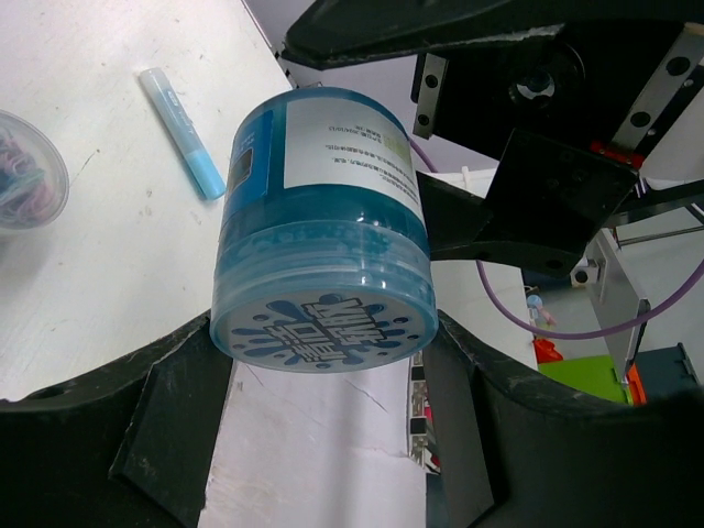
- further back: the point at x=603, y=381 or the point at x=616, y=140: the point at x=603, y=381
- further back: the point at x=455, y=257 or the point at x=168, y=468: the point at x=455, y=257
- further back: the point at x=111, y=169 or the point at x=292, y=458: the point at x=292, y=458
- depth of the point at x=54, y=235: 0.27 m
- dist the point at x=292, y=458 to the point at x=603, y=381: 2.05 m
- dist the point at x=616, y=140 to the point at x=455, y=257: 0.08 m
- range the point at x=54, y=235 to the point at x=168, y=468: 0.23 m
